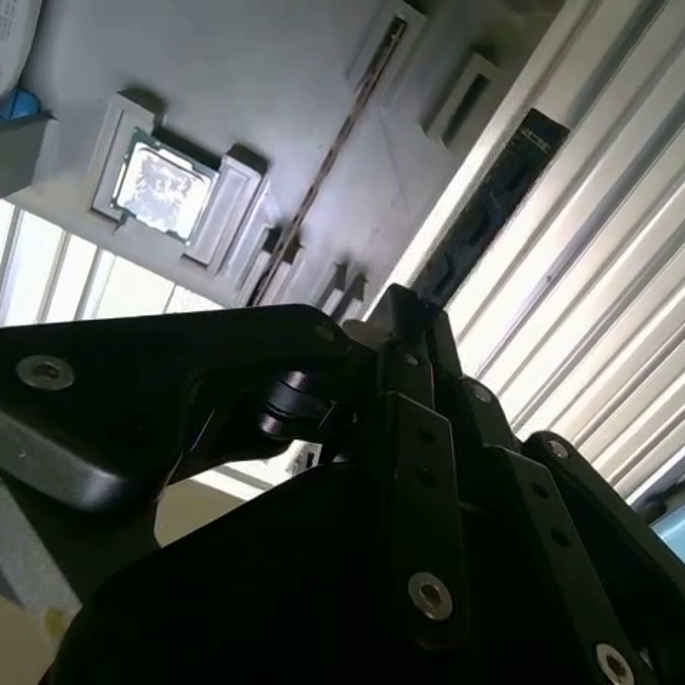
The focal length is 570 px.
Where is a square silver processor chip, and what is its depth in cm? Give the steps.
Position in the image: (164, 186)
Endpoints: (122, 168), (204, 205)
Size in pixels = sqrt((204 - 122)^2 + (205 - 168)^2) = 90 px
Actual size ≈ 3.6 cm
Distance from the camera = focal length * actual size / size in pixels = 570 * 3.6 / 90 = 22.8 cm
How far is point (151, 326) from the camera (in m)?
0.09
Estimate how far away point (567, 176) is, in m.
0.26
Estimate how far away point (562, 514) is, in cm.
8.7
